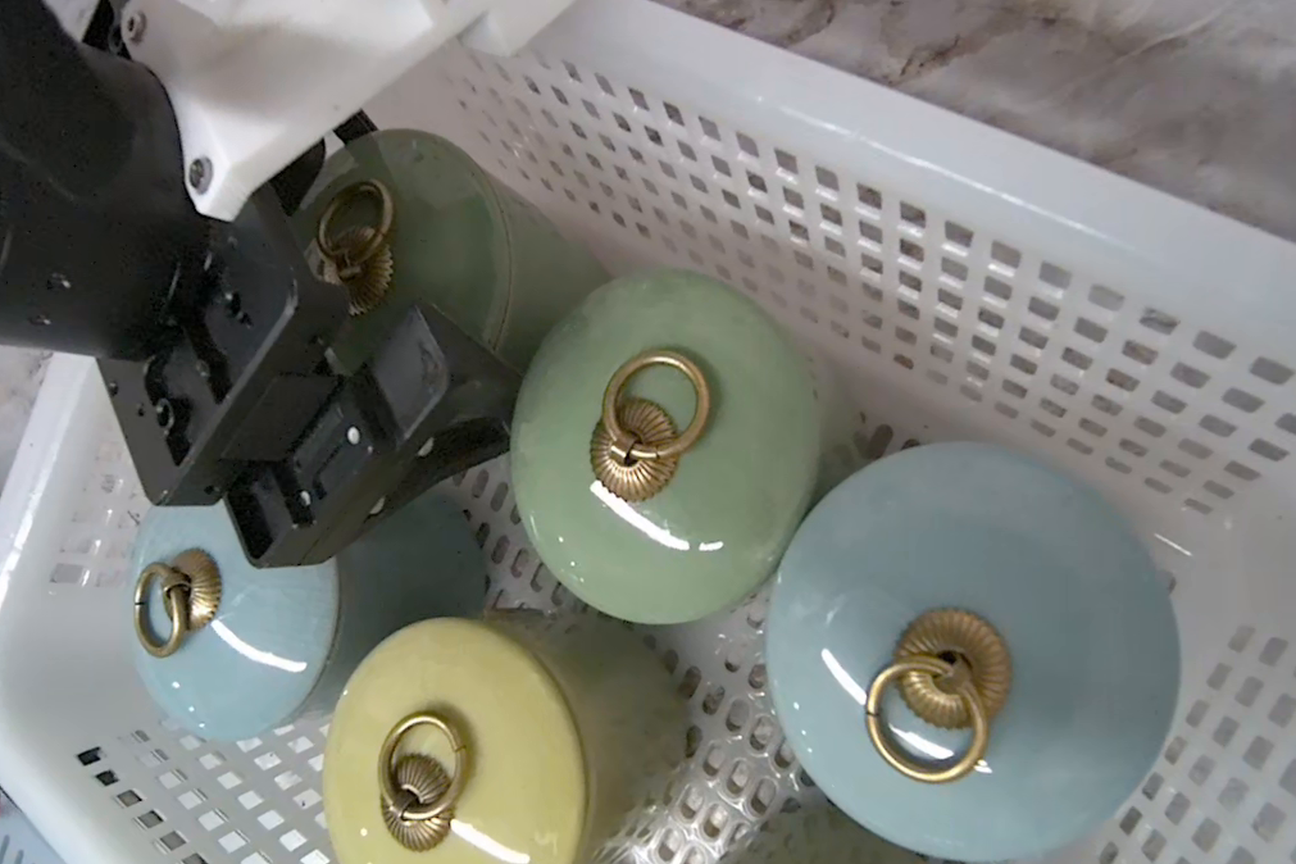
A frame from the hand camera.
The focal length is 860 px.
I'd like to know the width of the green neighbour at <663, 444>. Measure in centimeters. 7 centimeters
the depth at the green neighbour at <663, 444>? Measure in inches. 8 inches
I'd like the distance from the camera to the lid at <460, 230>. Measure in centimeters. 22 centimeters
